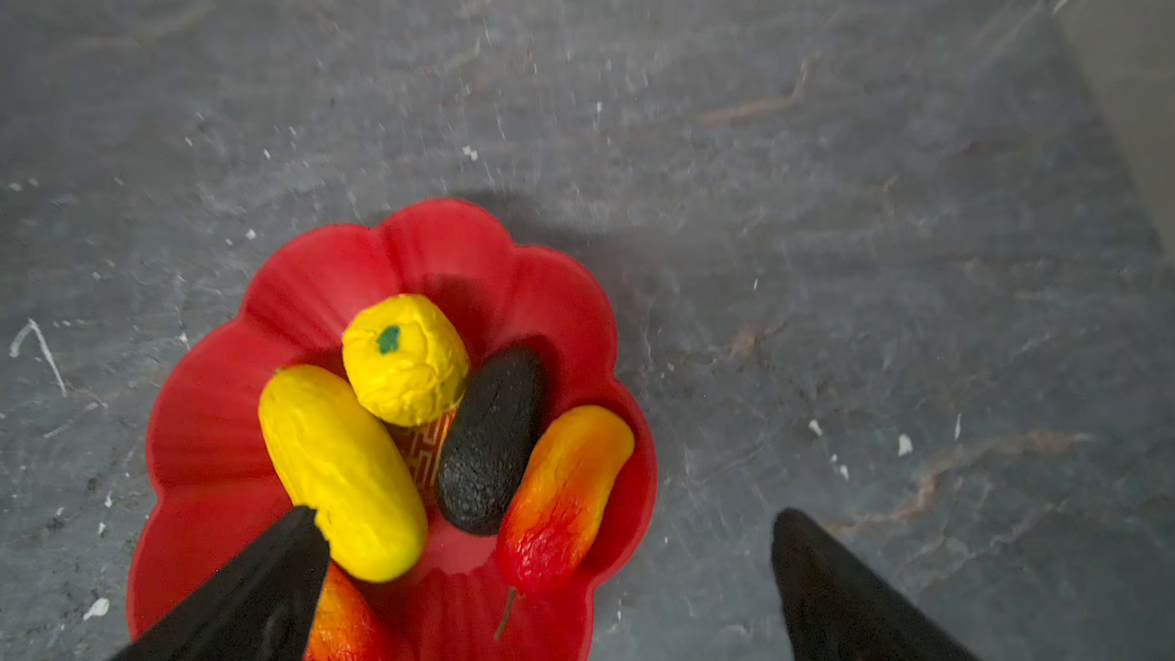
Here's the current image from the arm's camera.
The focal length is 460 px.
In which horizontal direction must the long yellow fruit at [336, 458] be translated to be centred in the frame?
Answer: right
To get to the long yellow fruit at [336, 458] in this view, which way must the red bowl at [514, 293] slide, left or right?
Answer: left
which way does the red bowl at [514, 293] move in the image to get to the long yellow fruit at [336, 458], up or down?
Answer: down
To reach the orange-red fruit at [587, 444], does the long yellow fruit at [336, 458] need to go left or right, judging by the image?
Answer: right
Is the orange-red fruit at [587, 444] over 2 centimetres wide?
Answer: yes
